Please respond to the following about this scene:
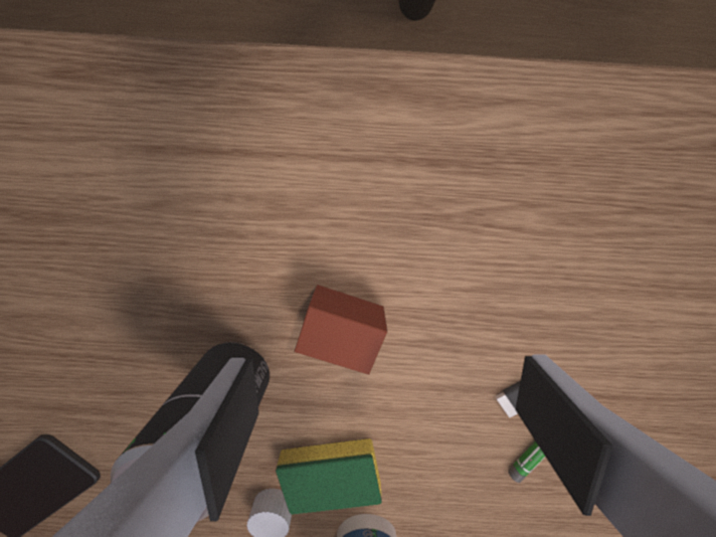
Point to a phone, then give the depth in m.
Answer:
[41, 483], 0.346 m

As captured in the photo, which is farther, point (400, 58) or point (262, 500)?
point (262, 500)

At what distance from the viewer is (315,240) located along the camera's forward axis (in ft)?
0.88

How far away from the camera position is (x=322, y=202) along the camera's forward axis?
25.8 cm

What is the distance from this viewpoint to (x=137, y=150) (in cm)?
24.8

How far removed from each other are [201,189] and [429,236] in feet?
0.62

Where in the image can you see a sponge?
(329,476)

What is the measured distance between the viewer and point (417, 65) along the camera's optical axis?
22.8 centimetres

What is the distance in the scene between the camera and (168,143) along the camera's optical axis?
24.6cm

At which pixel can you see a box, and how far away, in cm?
[342,330], 24.1 cm

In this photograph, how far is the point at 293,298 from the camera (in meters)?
0.28

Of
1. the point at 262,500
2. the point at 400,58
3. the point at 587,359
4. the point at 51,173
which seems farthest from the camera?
the point at 262,500

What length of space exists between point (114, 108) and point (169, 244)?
0.11 meters

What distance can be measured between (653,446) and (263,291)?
0.26 metres

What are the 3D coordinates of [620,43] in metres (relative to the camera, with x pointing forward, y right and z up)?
(0.827, 0.675, 0.580)

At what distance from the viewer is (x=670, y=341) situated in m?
0.29

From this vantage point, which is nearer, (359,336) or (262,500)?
(359,336)

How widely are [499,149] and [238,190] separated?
20.6cm

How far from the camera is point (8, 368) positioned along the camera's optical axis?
31.1cm

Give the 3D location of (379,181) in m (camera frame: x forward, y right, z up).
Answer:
(0.253, 0.017, 0.068)

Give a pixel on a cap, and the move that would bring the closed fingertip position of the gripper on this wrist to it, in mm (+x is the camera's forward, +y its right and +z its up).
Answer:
(269, 515), offset (228, -101, -218)
